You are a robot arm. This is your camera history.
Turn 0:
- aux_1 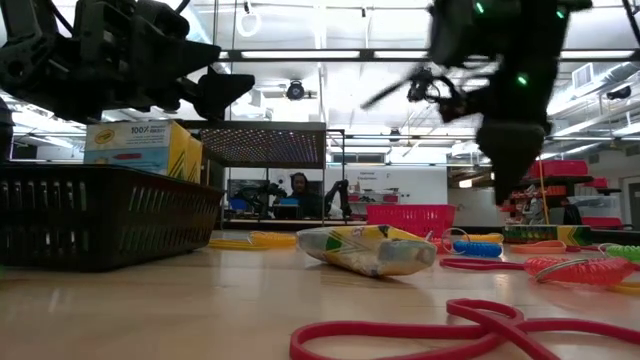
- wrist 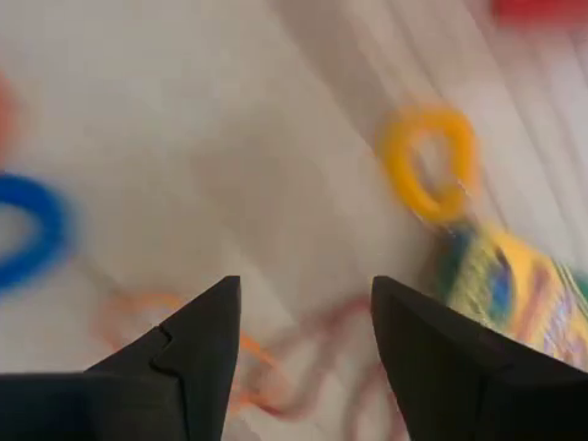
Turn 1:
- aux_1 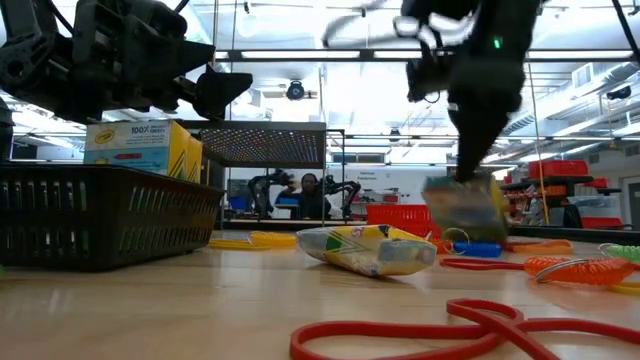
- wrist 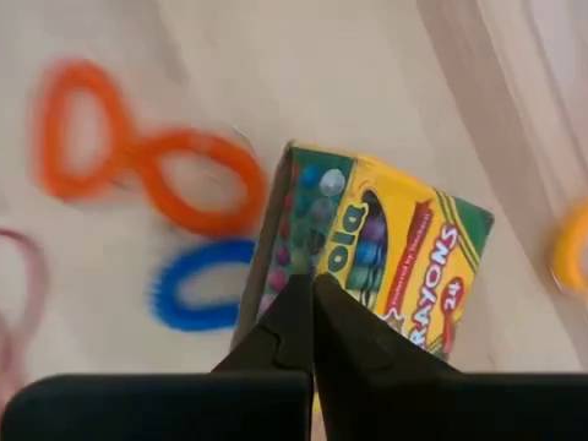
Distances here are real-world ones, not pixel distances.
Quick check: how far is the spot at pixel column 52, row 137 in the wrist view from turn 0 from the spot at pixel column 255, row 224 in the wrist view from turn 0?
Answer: Roughly 79 millimeters
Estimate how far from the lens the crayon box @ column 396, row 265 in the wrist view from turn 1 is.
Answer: Roughly 134 millimeters
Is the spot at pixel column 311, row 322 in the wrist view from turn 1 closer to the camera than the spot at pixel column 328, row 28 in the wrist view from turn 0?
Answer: Yes
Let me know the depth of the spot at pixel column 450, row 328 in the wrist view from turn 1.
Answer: Roughly 155 millimeters
